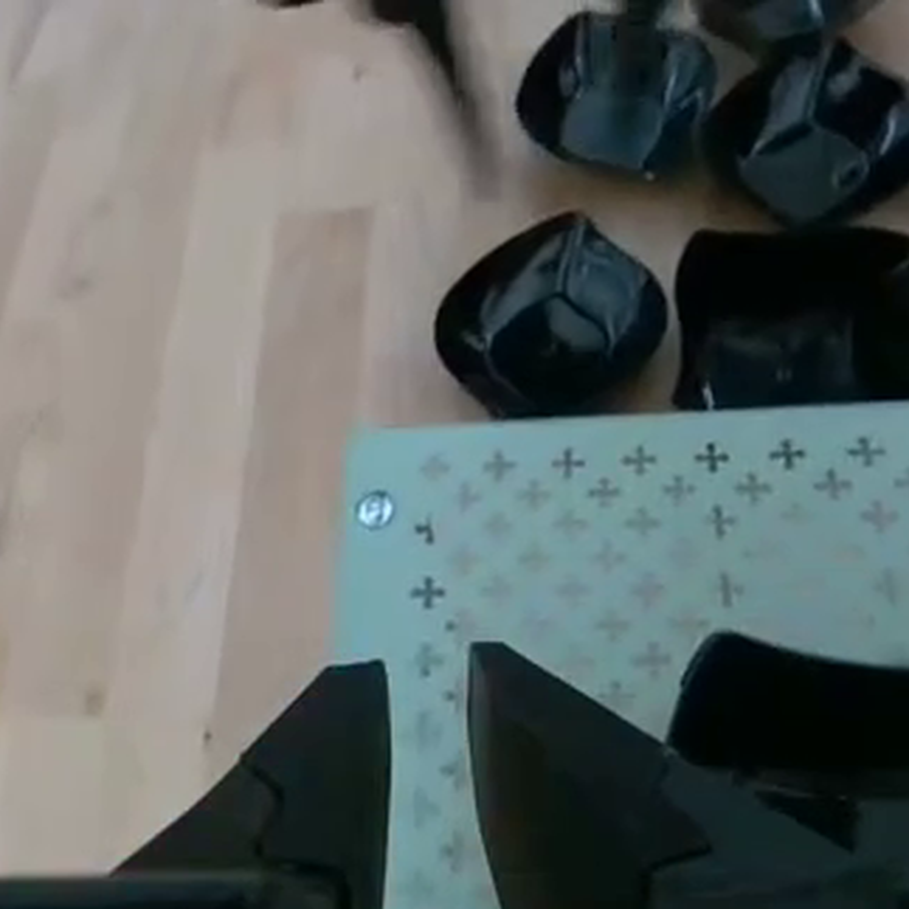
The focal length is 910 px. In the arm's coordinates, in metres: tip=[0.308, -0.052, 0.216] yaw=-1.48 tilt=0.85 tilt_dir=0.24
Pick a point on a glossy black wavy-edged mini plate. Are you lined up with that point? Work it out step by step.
Glossy black wavy-edged mini plate: pixel (552, 313)
Spot straight below the gripper: (456, 807)
Gap right in the image ≈ 0.047 m
Gap up in the image ≈ 0.205 m
Image right, in the arm's axes = (cos(yaw), sin(yaw)) = (cos(-1.48), sin(-1.48)) = (0.091, -0.996)
Image up, in the arm's axes = (-sin(yaw), cos(yaw)) = (0.996, 0.091)
Move = gap right × image right + gap up × image up = 0.047 × (0.091, -0.996) + 0.205 × (0.996, 0.091) = (0.208, -0.028) m
New position = tip + move = (0.308, -0.052) + (0.208, -0.028) = (0.516, -0.080) m
Length of the move = √(0.208² + (-0.028)²) = 0.210 m
Lined up (within 0.02 m)? 0.210 ≥ 0.02, so no
